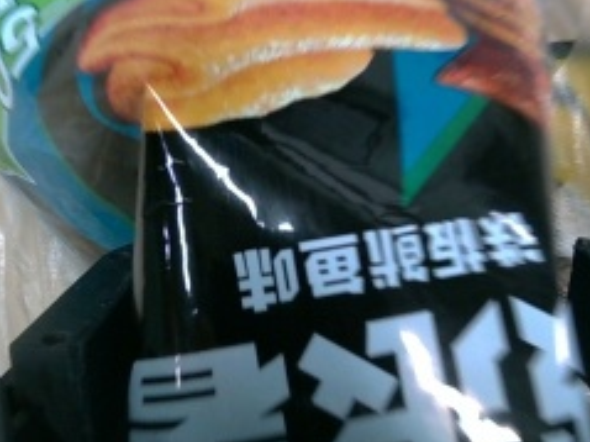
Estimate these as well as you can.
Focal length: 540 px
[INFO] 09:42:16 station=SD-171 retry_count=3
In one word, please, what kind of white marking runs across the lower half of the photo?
Writing

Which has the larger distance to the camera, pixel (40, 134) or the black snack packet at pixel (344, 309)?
pixel (40, 134)

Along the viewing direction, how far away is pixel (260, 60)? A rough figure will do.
7 centimeters

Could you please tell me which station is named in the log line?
Station SD-171

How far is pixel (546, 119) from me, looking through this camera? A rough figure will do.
8 centimeters

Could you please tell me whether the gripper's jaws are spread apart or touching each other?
The jaws are spread apart.

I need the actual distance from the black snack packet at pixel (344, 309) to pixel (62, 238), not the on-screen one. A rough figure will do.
12 centimeters

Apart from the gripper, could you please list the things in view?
A black snack packet and other colourful packaging

